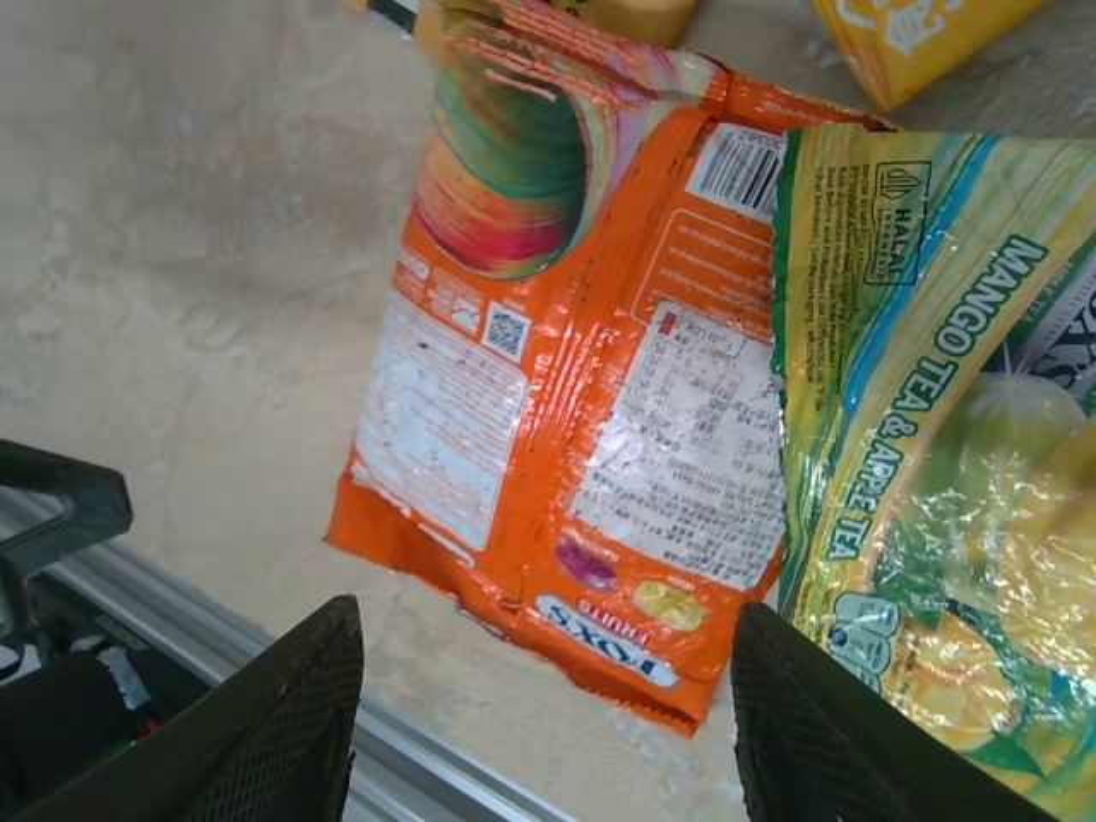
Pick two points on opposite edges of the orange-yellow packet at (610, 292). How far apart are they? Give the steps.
True size ≈ 16.2 cm
Edges: (530, 647), (666, 51)
Size in the image = √((666 − 530)² + (647 − 51)²) = 611 px
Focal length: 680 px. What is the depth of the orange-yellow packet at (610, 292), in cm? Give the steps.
Distance from the camera = focal length × true size / size in the image = 680 × 16.2 / 611 = 18.0 cm
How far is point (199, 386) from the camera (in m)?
0.286
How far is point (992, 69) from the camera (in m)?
0.126
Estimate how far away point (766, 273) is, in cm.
13.4
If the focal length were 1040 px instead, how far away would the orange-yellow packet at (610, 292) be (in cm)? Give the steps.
Distance from the camera = focal length × true size / size in the image = 1040 × 16.2 / 611 = 27.6 cm
